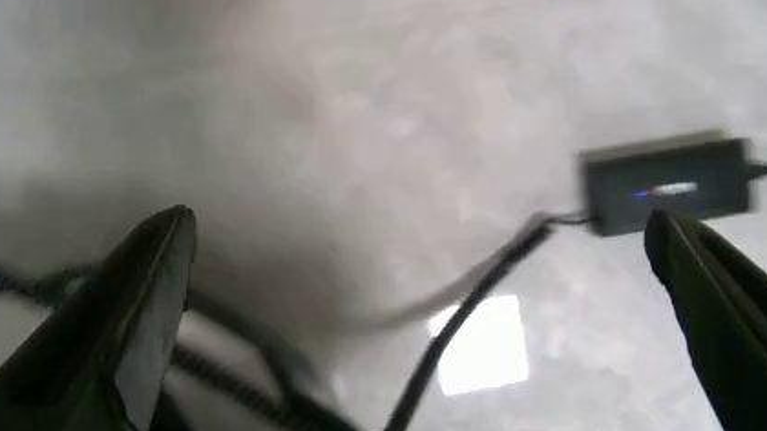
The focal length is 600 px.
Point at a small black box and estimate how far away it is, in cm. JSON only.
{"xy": [682, 176], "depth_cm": 74.3}
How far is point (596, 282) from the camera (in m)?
0.778
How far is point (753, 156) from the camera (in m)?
0.767
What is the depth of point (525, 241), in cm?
77.0
